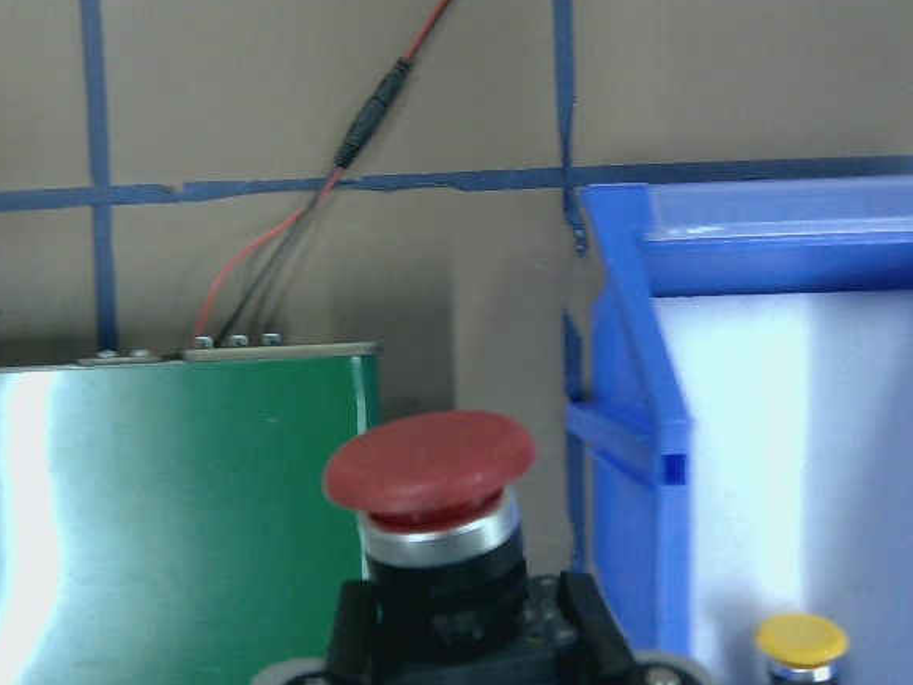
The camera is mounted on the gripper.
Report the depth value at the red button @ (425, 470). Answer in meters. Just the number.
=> 0.137
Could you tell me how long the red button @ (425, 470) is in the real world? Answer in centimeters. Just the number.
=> 4.2
